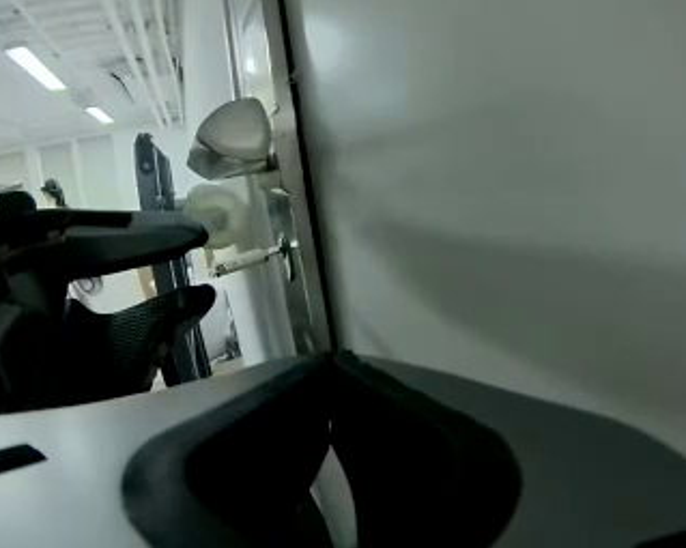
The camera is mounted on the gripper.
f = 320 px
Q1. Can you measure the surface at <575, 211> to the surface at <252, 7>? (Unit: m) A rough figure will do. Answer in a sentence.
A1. As the crow flies, the surface at <575, 211> to the surface at <252, 7> is 0.25 metres.

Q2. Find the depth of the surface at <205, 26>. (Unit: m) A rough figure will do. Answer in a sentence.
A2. From the viewpoint of this photo, the surface at <205, 26> is 0.65 metres away.

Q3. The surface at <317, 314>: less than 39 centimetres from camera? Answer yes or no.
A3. yes

